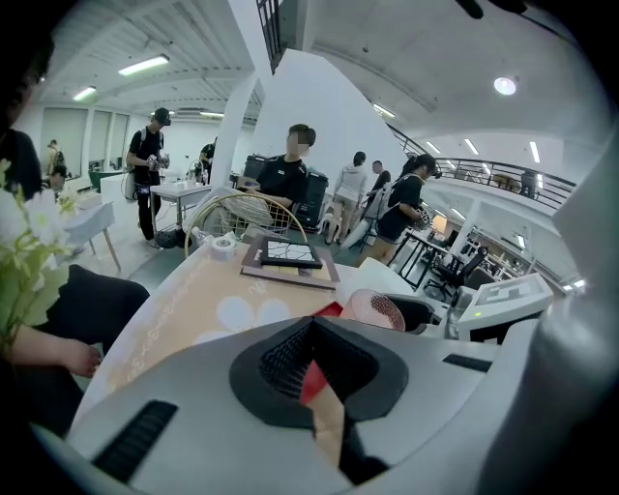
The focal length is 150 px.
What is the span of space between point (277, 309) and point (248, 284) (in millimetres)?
86

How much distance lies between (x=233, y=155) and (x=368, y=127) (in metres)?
2.538

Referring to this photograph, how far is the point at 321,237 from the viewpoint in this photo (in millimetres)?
2525

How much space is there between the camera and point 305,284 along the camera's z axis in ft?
1.132

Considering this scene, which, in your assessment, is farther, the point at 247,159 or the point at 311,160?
the point at 311,160

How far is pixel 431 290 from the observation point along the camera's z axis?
205.2 centimetres

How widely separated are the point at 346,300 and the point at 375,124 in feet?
11.344

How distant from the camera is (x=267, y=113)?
199.8 centimetres

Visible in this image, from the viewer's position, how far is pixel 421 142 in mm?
3727

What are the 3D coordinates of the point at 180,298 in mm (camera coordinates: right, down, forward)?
(-234, 92, 203)

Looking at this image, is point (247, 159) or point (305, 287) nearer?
point (305, 287)

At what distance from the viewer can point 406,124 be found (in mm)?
3455

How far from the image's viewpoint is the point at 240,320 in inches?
8.50

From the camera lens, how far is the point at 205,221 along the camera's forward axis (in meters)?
0.847

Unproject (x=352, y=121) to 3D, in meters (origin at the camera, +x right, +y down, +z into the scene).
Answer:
(0.792, -2.384, 2.203)

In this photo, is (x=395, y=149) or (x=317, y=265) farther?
(x=395, y=149)

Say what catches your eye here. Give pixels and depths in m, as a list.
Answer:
- cup [376,310]: 0.173 m

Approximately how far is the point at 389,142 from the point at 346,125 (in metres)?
1.005
